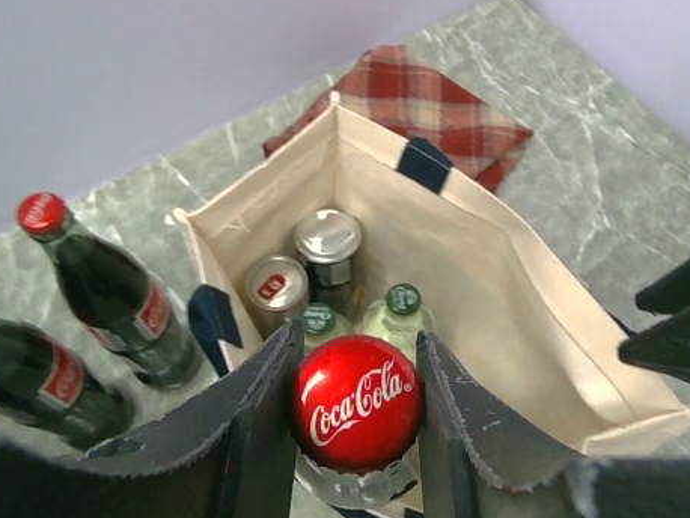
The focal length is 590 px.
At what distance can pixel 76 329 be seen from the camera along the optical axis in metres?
0.63

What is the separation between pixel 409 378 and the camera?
4.29 inches

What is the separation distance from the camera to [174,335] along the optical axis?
517 millimetres

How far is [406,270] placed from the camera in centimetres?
54.3

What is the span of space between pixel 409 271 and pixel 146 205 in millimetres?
336

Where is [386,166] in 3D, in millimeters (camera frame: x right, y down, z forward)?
(31, -68, 434)

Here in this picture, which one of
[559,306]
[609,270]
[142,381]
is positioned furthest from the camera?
[609,270]

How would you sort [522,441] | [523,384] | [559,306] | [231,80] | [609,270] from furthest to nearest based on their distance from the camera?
[231,80], [609,270], [523,384], [559,306], [522,441]

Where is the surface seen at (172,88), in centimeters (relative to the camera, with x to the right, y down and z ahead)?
(-19.1, -19.0, 67.3)

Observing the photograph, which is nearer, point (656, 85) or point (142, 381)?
point (142, 381)

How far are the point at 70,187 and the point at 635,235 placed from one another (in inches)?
25.99

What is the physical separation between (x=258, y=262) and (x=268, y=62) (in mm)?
326

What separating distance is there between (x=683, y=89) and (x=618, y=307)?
1.062ft

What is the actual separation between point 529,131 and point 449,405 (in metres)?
0.68

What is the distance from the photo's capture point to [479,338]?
515 mm

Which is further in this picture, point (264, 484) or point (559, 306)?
point (559, 306)

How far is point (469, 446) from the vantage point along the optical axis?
0.235ft

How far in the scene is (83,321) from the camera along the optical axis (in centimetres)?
44.0

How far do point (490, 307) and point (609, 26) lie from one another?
0.54 metres

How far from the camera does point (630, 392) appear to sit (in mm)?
357

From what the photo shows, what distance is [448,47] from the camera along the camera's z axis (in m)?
0.82

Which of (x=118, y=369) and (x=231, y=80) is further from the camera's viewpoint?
(x=231, y=80)

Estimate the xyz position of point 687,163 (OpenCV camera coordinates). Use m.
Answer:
(0.439, -0.123, 0.725)
